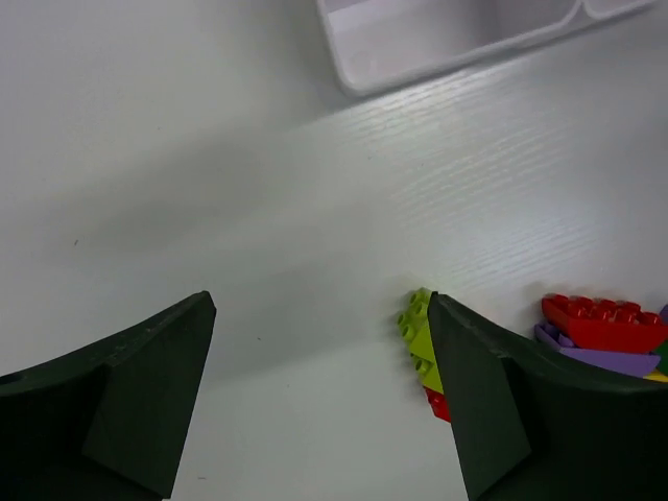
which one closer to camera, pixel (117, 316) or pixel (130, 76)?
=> pixel (130, 76)
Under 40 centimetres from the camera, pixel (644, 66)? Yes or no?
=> yes
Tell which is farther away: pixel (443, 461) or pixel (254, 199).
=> pixel (443, 461)
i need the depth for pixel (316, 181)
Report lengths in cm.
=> ~24.1 centimetres
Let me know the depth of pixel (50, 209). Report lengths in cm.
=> ~24.1 centimetres
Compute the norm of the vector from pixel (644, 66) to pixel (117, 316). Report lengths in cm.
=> ~34.8 centimetres
